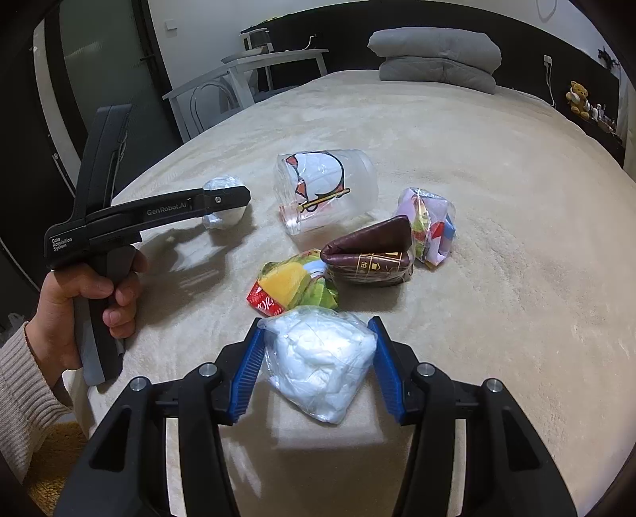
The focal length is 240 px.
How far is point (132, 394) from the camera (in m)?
0.053
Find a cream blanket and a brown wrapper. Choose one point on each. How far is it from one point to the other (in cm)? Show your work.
Cream blanket: pixel (480, 155), depth ≈ 25.2 cm
Brown wrapper: pixel (376, 255), depth ≈ 12.7 cm
Difference across the image ≈ 24.1 cm
Depth difference = 25.2 − 12.7 = 12.5 cm
Distance = √(difference across the image² + depth difference²) = √(24.1² + 12.5²) = 27.1 cm
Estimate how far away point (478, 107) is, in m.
0.462
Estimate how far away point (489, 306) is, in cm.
13.0
